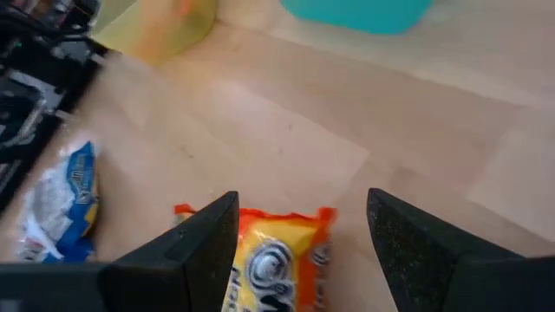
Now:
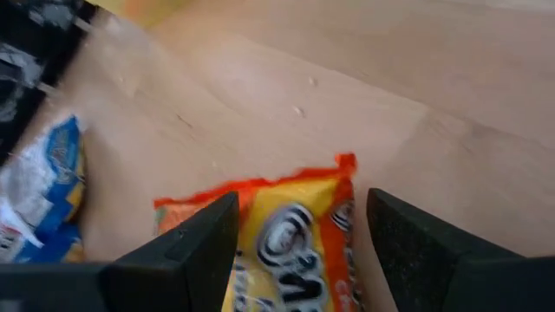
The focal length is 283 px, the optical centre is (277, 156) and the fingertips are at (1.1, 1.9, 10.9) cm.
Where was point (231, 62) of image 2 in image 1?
[226, 104]
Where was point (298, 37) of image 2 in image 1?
[279, 87]
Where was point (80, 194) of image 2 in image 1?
[95, 213]
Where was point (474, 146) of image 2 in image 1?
[397, 184]
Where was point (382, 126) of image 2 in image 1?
[336, 166]
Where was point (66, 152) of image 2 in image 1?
[83, 175]
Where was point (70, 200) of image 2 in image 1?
[87, 218]
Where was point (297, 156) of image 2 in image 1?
[275, 188]
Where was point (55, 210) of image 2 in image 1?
[73, 226]
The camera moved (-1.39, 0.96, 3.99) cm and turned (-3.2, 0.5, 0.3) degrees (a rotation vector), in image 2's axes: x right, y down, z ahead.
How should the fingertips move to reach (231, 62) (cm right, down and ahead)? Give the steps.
Same point in image 1: (226, 104)
Lens distortion: small
With the camera's turn undone = (226, 104) rotated by (3.2, -0.5, -0.3) degrees = (223, 88)
Parallax in y = 88 - 62 = 26 px
Pixels from centre = 88 - 156 = -68 px
Depth = (focal length × move down - pixels from centre × move ahead) / parallax = (283 × 0.96 - (-68) × 3.99) / 26 = (271.68 - (-271.32)) / 26 = 543 / 26 = 20.9 cm
Right of the camera = (x - centre x) × depth / focal length = (231 - 277) × 20.9 / 283 = -3.4 cm
Down from the camera = (y - centre y) × depth / focal length = (62 - 156) × 20.9 / 283 = -6.9 cm
From the fingertips = (right, down, depth) - fingertips = (-3.4, -6.9, 20.9) - (1.1, 1.9, 10.9) = (-4.5, -8.8, 10.0) cm
Between the fingers? no
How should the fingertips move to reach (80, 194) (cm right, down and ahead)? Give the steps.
Same point in image 1: (95, 213)
Lens distortion: small
With the camera's turn undone = (95, 213) rotated by (3.2, -0.5, -0.3) degrees = (94, 198)
Parallax in x = 94 - 80 = 14 px
Pixels from centre = 94 - 277 = -183 px
Depth = (focal length × move right - pixels from centre × move ahead) / parallax = (283 × (-1.39) - (-183) × 3.99) / 14 = (-393.37 - (-730.17)) / 14 = 336.8 / 14 = 24.1 cm
Right of the camera ≈ -17.0 cm
Down from the camera ≈ 3.3 cm
From the fingertips = (right, down, depth) - fingertips = (-17.0, 3.3, 24.1) - (1.1, 1.9, 10.9) = (-18.1, 1.4, 13.2) cm
Between the fingers? no
